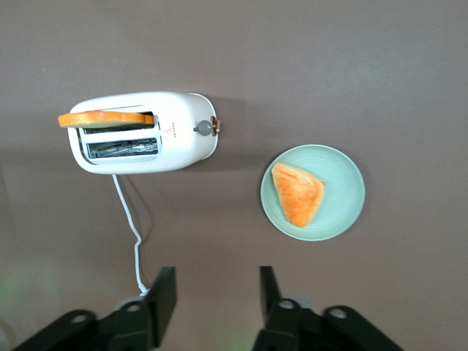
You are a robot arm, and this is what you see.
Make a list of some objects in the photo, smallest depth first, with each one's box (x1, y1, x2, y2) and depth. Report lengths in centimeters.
- bread slice: [58, 110, 154, 128]; 37.8 cm
- white toaster: [68, 91, 221, 175]; 43.3 cm
- bread slice: [271, 162, 325, 227]; 53.1 cm
- light green plate: [260, 145, 365, 241]; 56.1 cm

